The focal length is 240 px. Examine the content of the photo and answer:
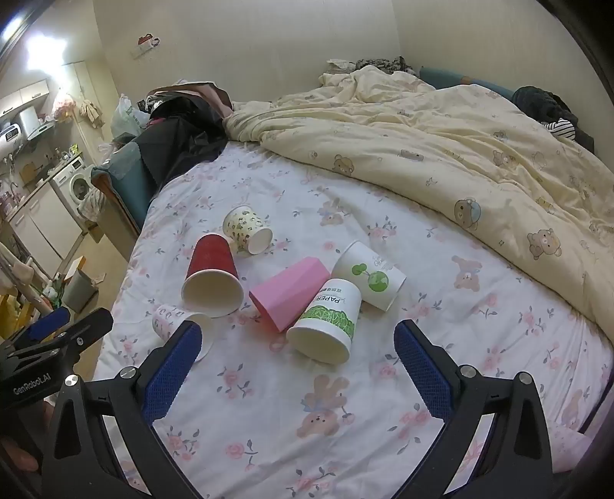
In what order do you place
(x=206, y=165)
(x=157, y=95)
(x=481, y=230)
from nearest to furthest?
(x=481, y=230) → (x=206, y=165) → (x=157, y=95)

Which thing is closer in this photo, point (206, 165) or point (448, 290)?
point (448, 290)

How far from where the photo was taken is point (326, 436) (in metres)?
0.187

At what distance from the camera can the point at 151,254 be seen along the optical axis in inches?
17.26

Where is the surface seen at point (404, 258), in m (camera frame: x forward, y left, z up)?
(0.327, -0.159, -0.005)

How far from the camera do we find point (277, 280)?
28.9cm

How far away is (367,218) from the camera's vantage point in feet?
1.309

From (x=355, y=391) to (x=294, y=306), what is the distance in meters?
0.123

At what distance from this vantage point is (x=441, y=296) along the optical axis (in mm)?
271

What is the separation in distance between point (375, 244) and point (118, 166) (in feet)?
2.114

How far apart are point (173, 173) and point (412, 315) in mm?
831

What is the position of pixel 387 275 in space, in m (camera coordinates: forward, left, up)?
(0.264, -0.106, -0.023)

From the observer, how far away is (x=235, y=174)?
2.060 feet

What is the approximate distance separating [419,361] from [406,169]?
1.325ft

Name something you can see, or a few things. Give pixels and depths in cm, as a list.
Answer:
- bed (376,409): 20.1 cm
- pink faceted cup (288,292): 27.5 cm
- bear-print cup (246,228): 38.3 cm
- globe-print cup (370,275): 26.9 cm

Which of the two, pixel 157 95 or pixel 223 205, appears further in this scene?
pixel 157 95

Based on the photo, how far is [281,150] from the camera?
25.24 inches

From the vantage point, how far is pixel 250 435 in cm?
20.3
